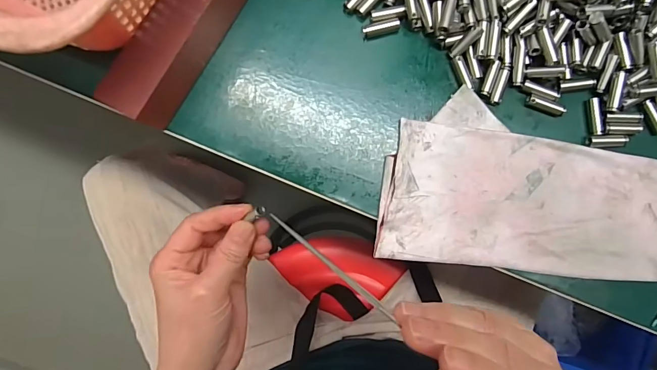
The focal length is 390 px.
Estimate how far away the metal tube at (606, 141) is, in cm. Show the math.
Edge pixels: (588, 140), (629, 140)
Actual size ~ 2.7 cm
Size in the image = 629 - 588 = 41 px
Depth = focal length * actual size / size in the image = 390 * 2.7 / 41 = 25.7 cm
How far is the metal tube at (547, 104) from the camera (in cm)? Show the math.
Edge pixels: (526, 99), (564, 112)
Actual size ~ 2.7 cm
Size in the image = sqrt((564 - 526)**2 + (112 - 99)**2) = 40 px
Depth = focal length * actual size / size in the image = 390 * 2.7 / 40 = 26.3 cm
